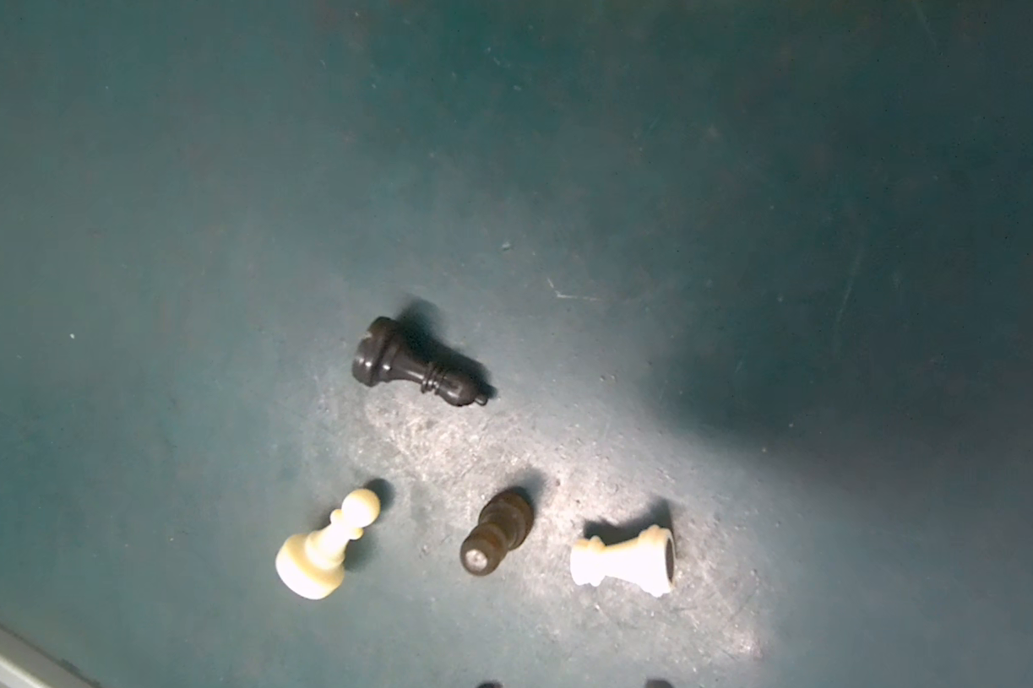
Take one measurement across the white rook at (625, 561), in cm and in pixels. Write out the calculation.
Real size ≈ 2.9 cm
Opposite edges: (570, 563), (672, 560)
Apparent size = sqrt((672 - 570)^2 + (563 - 560)^2) = 102 px
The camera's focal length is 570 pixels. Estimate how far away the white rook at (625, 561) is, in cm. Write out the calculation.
Distance = focal length * real size / apparent size = 570 * 2.9 / 102 = 16.2 cm
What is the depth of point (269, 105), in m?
0.176
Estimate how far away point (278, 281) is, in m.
0.185
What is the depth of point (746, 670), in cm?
17.0
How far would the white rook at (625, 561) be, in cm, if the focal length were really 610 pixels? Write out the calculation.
Distance = focal length * real size / apparent size = 610 * 2.9 / 102 = 17.3 cm
